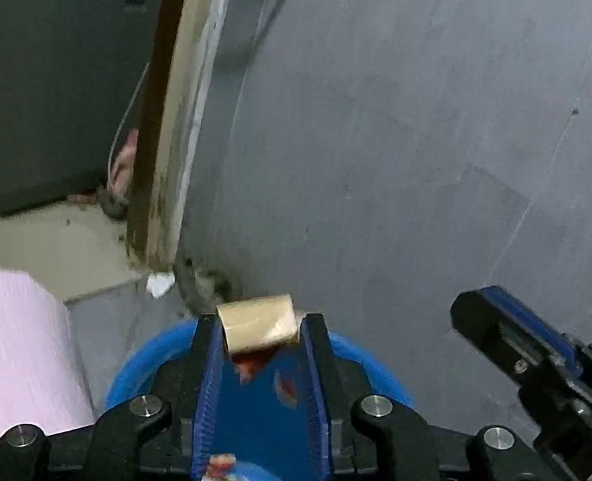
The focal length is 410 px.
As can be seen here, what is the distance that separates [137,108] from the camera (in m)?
1.041

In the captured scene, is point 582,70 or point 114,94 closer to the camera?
point 582,70

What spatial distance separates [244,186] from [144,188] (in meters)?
0.240

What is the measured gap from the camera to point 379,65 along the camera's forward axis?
606 mm

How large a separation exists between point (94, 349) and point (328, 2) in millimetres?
802

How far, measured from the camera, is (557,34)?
412mm

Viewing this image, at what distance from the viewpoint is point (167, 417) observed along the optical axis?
0.242ft

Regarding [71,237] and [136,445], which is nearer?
[136,445]

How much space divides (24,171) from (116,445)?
1.123 m

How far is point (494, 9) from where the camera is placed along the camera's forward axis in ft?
1.502

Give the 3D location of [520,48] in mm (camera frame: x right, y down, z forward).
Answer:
(311, -252, 454)

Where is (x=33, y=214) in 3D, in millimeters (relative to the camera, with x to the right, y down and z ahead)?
(-744, -68, 998)

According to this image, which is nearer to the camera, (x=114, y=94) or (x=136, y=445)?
(x=136, y=445)

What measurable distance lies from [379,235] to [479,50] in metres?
0.342

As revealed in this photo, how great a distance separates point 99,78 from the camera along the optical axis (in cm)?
93.4

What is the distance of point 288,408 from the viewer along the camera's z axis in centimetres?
45.8

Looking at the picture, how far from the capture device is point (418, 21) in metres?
0.539

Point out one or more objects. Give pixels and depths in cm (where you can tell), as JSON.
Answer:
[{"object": "grey fridge", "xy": [53, 59], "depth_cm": 80.3}, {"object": "curled brown paper scrap", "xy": [257, 321]}, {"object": "grey wall", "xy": [522, 106], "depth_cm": 47.6}, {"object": "blue bin", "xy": [133, 377], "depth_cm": 30.8}]
